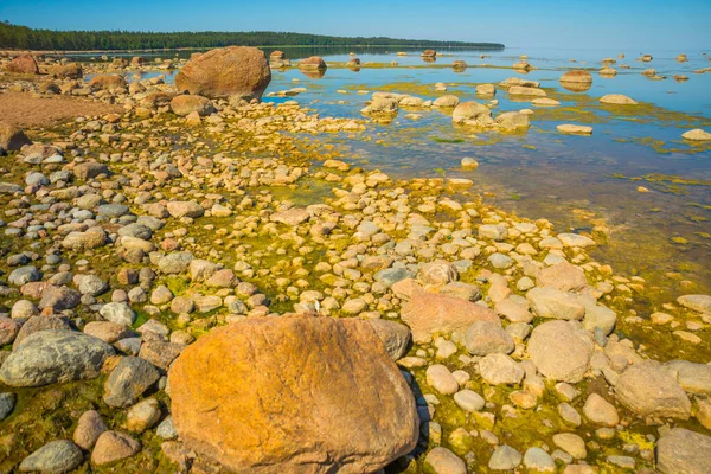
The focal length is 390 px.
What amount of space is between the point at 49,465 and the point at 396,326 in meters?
2.87

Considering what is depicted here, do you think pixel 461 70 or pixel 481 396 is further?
pixel 461 70

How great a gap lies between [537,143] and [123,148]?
41.7 ft

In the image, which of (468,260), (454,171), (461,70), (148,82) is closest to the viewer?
(468,260)

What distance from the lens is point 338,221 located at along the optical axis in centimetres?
682

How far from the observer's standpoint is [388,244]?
235 inches

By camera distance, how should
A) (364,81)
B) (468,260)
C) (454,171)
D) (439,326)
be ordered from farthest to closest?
(364,81), (454,171), (468,260), (439,326)

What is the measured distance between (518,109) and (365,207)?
15.8m

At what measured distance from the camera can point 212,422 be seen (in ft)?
8.21

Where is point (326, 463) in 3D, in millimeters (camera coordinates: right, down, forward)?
(-179, 1401, 2436)

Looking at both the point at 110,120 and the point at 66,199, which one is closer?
the point at 66,199

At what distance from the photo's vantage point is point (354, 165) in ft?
33.9

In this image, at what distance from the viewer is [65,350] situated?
3318 mm

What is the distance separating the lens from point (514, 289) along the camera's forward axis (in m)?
5.11

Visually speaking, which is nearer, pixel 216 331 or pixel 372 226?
pixel 216 331

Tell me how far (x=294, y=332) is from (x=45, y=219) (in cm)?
601

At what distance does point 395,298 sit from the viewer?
15.9 feet

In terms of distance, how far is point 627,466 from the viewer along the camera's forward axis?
9.55ft

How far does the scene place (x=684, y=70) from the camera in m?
51.4

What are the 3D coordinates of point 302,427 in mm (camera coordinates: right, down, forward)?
(-320, 1152, 2391)

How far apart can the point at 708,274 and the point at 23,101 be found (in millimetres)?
23226

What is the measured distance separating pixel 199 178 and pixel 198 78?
1298cm

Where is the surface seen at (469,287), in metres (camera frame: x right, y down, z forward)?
(1.39, 0.61, 4.80)
